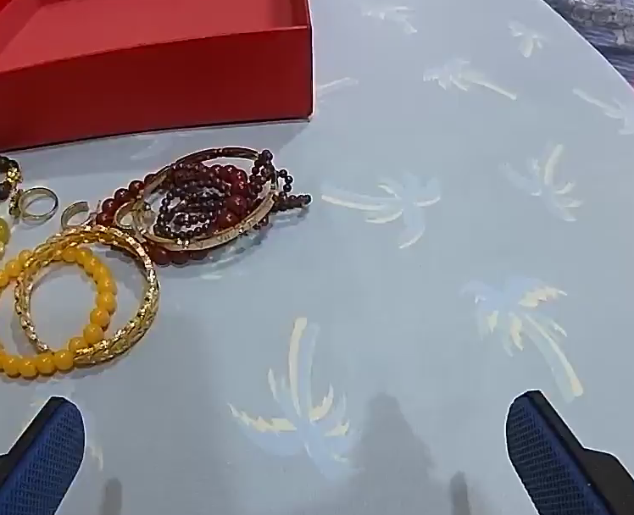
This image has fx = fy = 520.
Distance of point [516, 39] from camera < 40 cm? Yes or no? yes
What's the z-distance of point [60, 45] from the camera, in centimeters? ~33.8 cm
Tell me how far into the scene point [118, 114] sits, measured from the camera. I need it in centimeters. ~24.5 cm
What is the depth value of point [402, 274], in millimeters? ~198 mm
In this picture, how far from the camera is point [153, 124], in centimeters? ~25.2 cm
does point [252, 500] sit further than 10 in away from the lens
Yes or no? no
